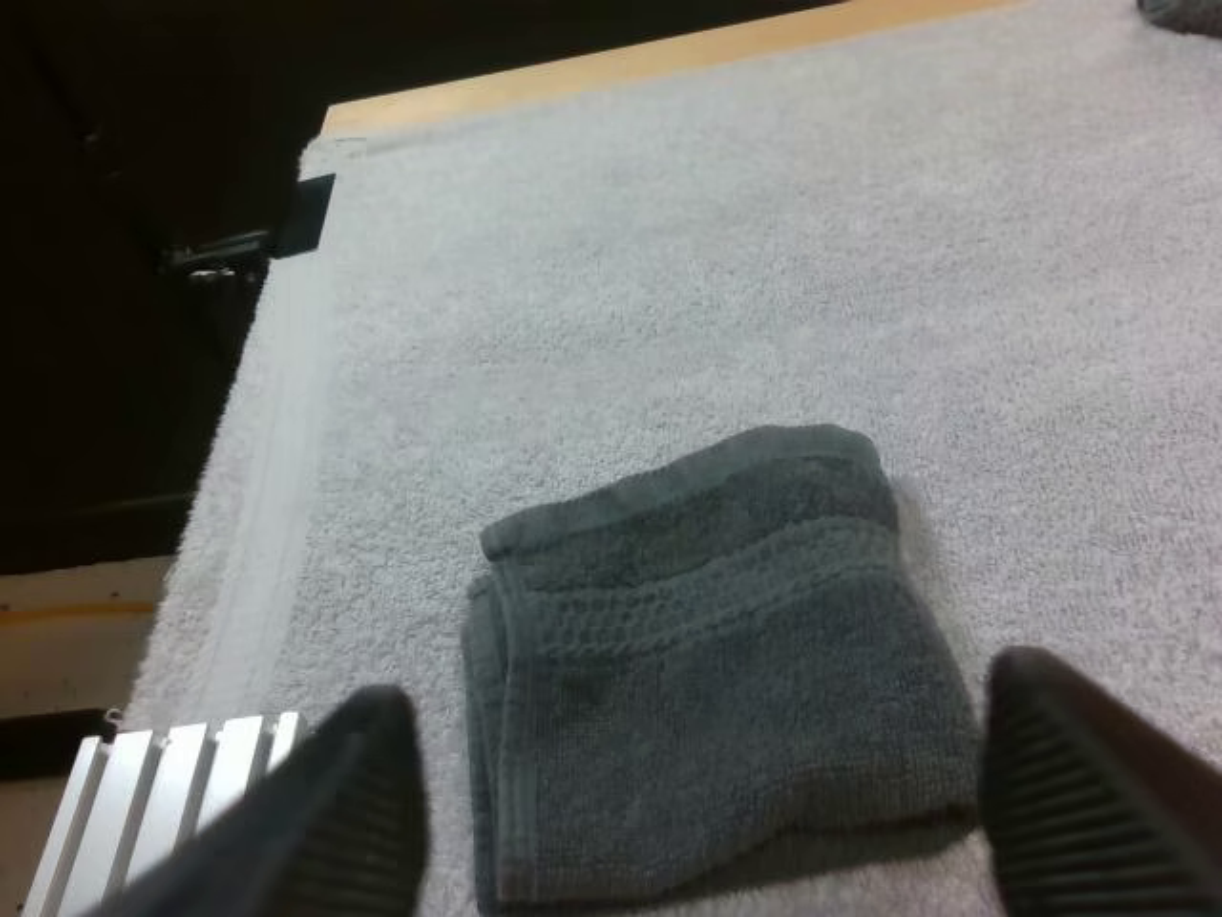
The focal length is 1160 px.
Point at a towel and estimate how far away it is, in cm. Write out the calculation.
Location: (707, 660)
Edge pixels: (468, 722), (922, 608)
Apparent size = sqrt((922 - 468)^2 + (722 - 608)^2) = 468 px
True size ≈ 13.8 cm
Distance = focal length * true size / apparent size = 1160 * 13.8 / 468 = 34.2 cm
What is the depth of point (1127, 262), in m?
0.461
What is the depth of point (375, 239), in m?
0.574
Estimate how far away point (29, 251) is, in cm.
102.4
